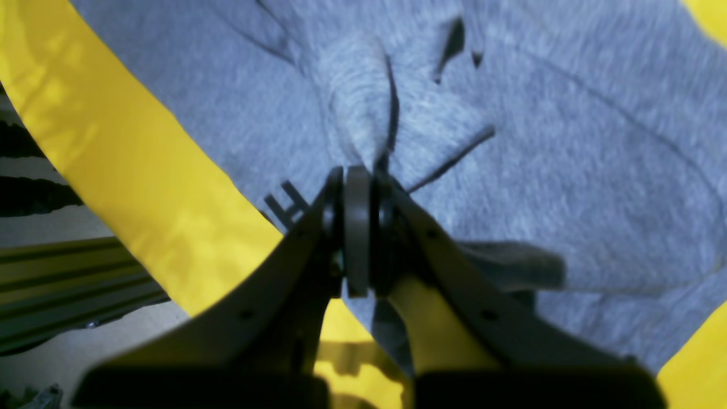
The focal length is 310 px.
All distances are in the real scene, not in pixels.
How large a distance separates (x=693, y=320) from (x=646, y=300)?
25 millimetres

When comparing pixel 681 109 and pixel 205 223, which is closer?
pixel 681 109

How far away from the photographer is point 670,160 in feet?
0.452

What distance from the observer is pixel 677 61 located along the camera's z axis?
144 mm

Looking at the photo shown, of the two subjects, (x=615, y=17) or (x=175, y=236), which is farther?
(x=175, y=236)

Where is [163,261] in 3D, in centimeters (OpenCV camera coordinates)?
(-13.7, 3.8, 21.2)

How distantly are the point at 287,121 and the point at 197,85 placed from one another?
0.067 m

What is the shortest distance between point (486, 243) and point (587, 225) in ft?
0.150

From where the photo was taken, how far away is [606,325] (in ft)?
0.453

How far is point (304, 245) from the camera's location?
8.2cm

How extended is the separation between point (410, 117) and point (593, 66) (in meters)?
0.092

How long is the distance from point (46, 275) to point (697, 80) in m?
0.453

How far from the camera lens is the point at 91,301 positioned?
0.932 feet

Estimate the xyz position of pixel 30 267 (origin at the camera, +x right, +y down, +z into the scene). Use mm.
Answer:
(-275, 51, 252)

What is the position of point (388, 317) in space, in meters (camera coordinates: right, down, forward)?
(0.014, 0.063, 0.174)

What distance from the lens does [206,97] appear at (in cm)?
19.8

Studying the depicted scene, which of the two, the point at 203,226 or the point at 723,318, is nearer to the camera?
the point at 723,318

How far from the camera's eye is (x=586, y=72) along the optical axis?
0.482 ft

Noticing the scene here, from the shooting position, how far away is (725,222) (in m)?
0.134

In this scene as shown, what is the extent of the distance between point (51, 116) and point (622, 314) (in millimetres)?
389

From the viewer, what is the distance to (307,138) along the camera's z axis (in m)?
0.185
